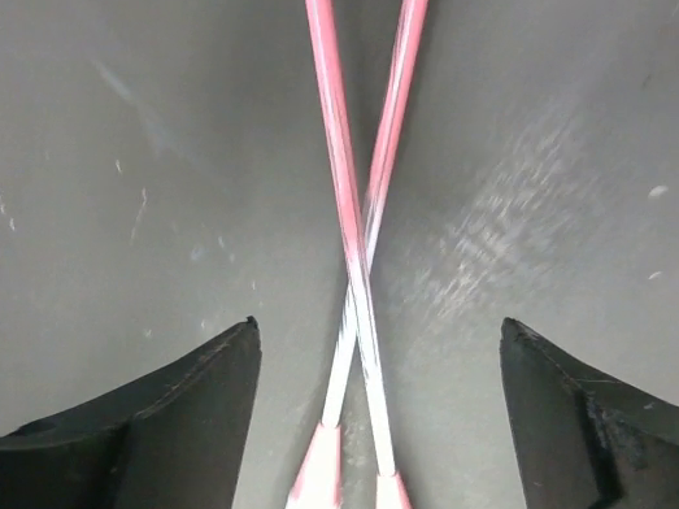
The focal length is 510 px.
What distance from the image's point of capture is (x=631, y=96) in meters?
0.158

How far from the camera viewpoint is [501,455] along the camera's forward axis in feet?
0.750

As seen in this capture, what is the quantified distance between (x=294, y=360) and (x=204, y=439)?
0.345 feet

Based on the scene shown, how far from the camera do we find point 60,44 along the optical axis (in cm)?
16.3

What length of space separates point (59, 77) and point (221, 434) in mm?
126

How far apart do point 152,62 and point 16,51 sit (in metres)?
0.042

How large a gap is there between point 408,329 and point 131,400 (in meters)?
0.128

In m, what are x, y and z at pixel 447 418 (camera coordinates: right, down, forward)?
(0.048, 0.073, 0.220)

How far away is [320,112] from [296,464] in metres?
0.162

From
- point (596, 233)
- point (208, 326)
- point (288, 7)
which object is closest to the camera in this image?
point (288, 7)

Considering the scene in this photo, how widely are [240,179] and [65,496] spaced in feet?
0.424

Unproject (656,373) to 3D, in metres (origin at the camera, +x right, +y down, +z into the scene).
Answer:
(0.134, 0.050, 0.204)

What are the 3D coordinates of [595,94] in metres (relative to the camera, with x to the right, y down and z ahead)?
(0.082, -0.052, 0.158)

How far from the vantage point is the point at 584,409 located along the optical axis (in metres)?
0.084

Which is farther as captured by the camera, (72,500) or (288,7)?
(288,7)

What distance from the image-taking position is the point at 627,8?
147 millimetres

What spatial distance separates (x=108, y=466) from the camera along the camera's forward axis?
0.230 ft

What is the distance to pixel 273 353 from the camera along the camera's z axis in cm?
21.0

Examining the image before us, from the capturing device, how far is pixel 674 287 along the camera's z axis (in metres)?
0.186

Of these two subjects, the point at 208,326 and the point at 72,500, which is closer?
the point at 72,500

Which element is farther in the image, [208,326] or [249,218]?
[208,326]

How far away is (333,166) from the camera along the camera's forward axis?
0.160 meters

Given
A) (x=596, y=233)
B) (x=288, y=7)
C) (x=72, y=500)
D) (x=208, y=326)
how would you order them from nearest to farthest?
(x=72, y=500) < (x=288, y=7) < (x=596, y=233) < (x=208, y=326)
